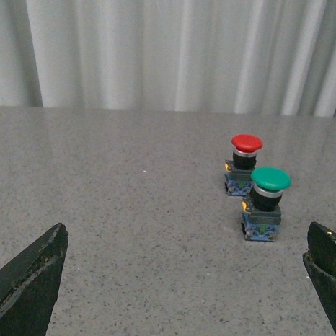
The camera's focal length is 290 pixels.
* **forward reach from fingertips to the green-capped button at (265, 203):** 14.4 cm
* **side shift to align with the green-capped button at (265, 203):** right by 9.6 cm
